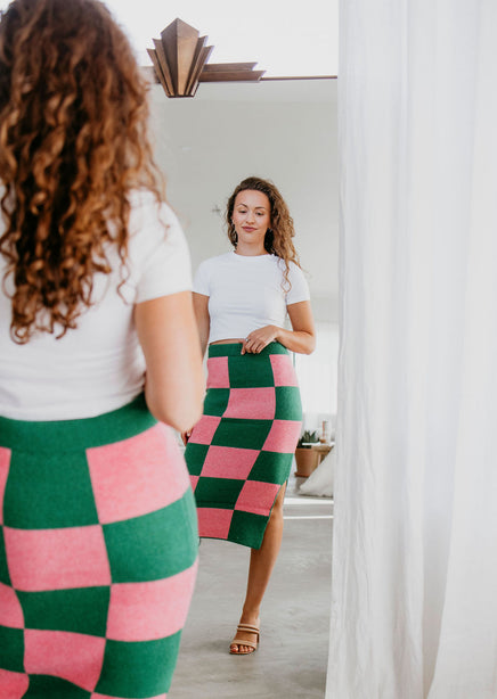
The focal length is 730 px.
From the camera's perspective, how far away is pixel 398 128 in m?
1.65

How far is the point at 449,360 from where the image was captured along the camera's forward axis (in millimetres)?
1686

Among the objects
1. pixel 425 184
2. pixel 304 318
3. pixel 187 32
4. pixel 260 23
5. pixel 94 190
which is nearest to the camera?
pixel 94 190

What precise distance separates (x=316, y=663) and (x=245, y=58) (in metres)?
3.84

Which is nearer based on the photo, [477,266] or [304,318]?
[477,266]

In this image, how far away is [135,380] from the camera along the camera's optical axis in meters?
0.88

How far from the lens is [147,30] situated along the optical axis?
4.41m

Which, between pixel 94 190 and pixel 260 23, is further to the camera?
pixel 260 23

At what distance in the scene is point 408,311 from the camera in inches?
65.1

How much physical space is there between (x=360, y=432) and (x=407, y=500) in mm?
186

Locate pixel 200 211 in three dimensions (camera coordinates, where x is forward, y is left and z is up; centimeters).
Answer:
(806, 53, 152)

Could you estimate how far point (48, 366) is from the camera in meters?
0.83

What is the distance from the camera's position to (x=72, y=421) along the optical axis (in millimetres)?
830

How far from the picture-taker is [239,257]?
2.48 metres

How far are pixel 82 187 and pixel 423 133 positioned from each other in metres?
1.07

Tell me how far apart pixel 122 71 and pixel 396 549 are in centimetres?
123

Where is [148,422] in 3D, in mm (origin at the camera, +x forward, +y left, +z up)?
(883, 120, -89)

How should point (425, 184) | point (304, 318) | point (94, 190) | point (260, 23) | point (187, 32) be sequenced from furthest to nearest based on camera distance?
point (260, 23)
point (187, 32)
point (304, 318)
point (425, 184)
point (94, 190)

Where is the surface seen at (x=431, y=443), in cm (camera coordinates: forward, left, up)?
(169, -42, -22)

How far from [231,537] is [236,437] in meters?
0.32

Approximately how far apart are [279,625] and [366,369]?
4.26 ft

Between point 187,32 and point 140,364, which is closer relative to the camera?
point 140,364

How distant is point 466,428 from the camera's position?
5.37 ft
